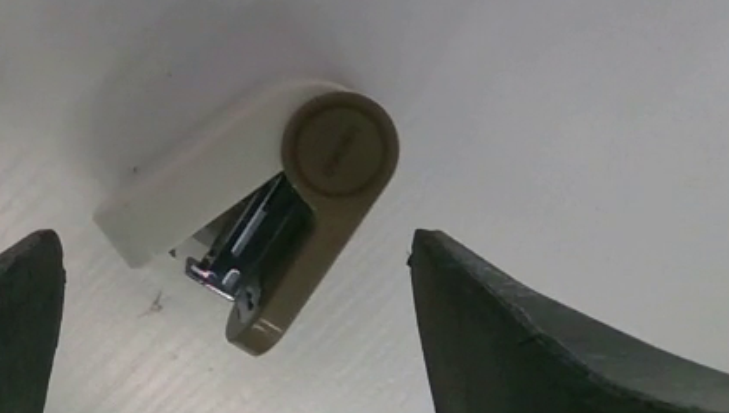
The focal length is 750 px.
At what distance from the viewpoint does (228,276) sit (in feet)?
0.560

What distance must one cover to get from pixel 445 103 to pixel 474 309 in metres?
0.087

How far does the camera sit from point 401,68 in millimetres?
186

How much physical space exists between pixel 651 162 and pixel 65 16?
0.502 feet

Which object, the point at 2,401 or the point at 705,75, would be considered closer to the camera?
the point at 2,401

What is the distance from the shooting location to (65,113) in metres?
0.169

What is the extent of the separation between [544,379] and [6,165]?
0.135 m

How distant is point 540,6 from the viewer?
7.50 inches

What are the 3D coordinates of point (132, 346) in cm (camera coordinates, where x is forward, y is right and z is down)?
(18.8, -6.0, 3.6)

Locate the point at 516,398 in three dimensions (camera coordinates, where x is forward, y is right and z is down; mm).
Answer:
(99, 18, 24)

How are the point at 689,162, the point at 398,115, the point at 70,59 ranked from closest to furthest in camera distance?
the point at 70,59, the point at 398,115, the point at 689,162

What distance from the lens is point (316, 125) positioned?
0.516 feet

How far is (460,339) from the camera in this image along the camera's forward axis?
12.2 cm

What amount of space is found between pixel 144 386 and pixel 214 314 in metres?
0.026

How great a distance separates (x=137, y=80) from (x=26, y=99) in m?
0.027

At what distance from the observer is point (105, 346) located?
186 mm

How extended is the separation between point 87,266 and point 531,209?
0.115 metres

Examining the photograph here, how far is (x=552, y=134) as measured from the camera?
7.86 inches

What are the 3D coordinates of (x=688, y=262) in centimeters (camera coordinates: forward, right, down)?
(21.8, 8.6, 1.5)

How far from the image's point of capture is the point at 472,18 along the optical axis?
187 millimetres

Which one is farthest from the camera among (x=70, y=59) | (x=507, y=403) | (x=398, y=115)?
(x=398, y=115)

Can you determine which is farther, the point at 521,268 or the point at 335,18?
the point at 521,268

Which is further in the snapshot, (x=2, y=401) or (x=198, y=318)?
(x=198, y=318)
